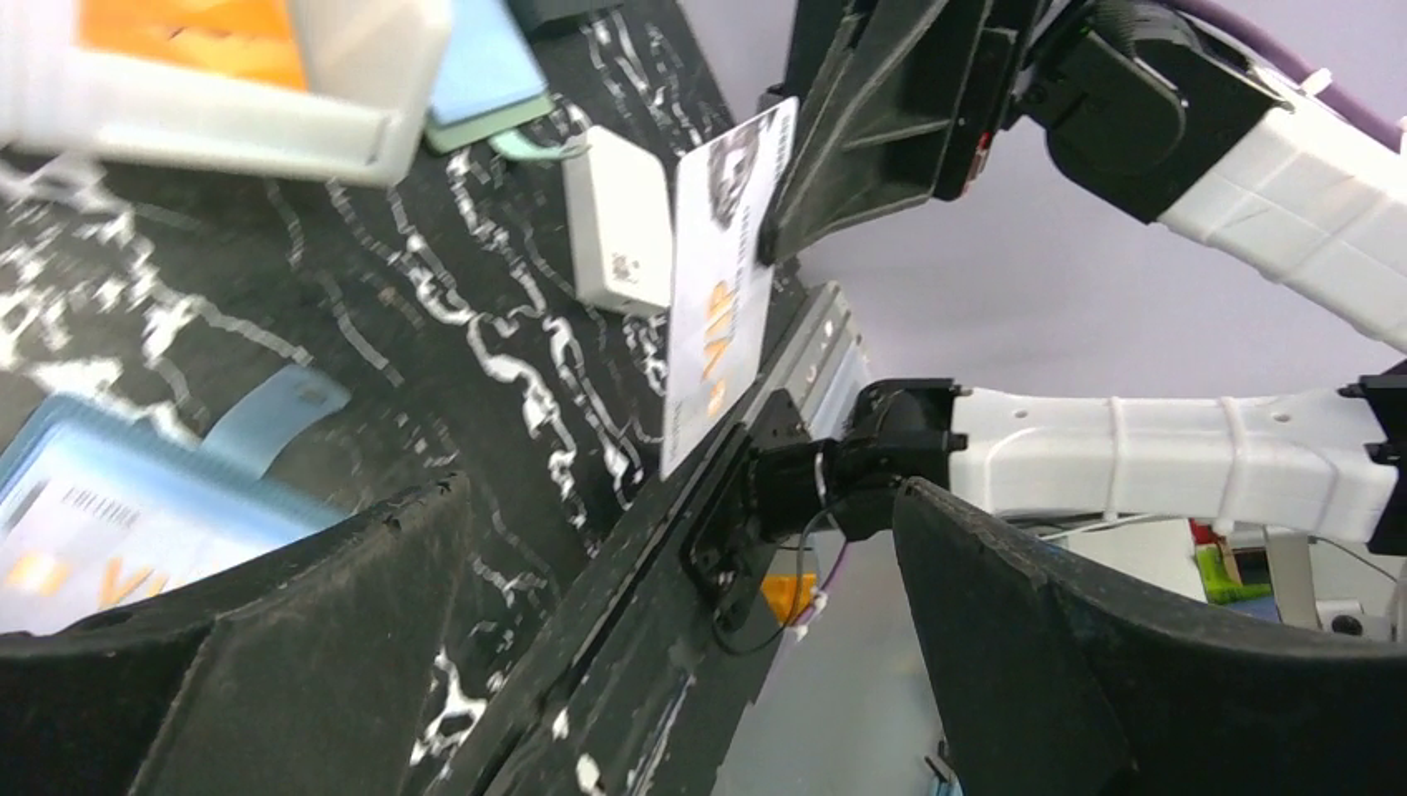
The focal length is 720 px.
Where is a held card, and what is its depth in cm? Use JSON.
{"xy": [722, 282], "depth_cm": 17.3}
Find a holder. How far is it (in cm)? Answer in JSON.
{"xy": [102, 516], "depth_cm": 20.2}
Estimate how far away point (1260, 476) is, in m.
0.346
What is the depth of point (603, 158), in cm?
41.8
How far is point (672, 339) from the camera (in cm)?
16.2
